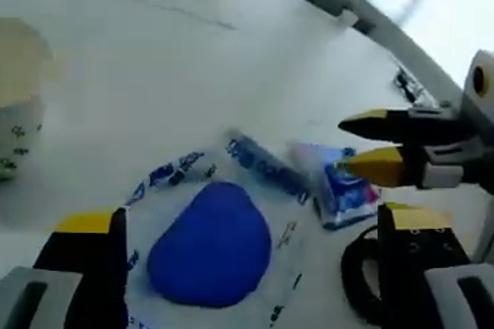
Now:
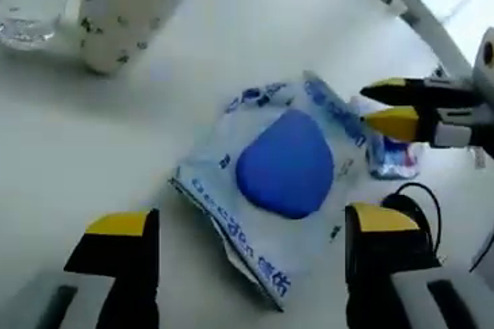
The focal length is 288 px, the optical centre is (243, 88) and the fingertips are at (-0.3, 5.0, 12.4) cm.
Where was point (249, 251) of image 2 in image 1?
out of view
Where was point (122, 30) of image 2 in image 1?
out of view
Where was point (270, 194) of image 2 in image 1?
[191, 287]
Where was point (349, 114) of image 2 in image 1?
[286, 170]
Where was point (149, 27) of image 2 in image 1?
[16, 136]
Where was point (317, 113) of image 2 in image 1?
[245, 177]
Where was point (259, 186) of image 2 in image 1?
[176, 281]
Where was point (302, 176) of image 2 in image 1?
[231, 257]
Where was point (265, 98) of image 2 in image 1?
[179, 174]
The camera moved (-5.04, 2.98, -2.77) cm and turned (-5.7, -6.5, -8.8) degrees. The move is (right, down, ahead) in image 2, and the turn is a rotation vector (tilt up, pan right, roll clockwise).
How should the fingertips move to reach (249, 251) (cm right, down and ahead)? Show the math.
In image 1: out of view, so can't triangulate
Depth by eye ≈ 14.2 cm
Right of the camera ≈ 0.3 cm
Down from the camera ≈ 9.1 cm
Offset = (right, down, depth) - fingertips = (0.3, 9.1, 14.2) - (-0.3, 5.0, 12.4) = (0.6, 4.1, 1.8) cm
Between the fingers? no
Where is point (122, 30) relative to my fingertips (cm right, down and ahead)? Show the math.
In image 1: out of view, so can't triangulate
Depth by eye ≈ 14.4 cm
Right of the camera ≈ -6.6 cm
Down from the camera ≈ -3.1 cm
Offset = (right, down, depth) - fingertips = (-6.6, -3.1, 14.4) - (-0.3, 5.0, 12.4) = (-6.3, -8.1, 2.0) cm
Between the fingers? no
